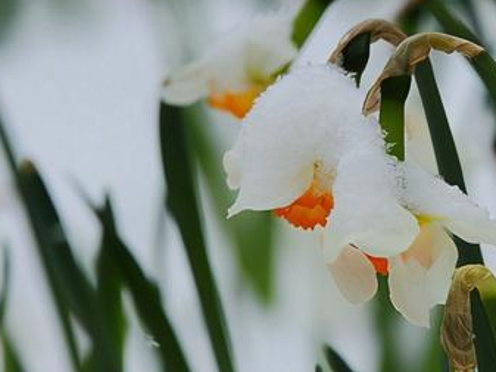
What distance separates the flower stalk at pixel 395,113 from the camera?
roughly 496 millimetres
Need depth of the pale white petal at pixel 298,137 from the camera.
roughly 491 millimetres
How far into the scene is the surface at 455,318, counting from the camera?
roughly 503 millimetres
how far away is the surface at 105,277 from the camera in this shot
roughly 685 millimetres
What distance is the surface at 389,240 from the camera at?
roughly 467 millimetres
What's the camera's distance to the surface at 429,216?
roughly 484 millimetres
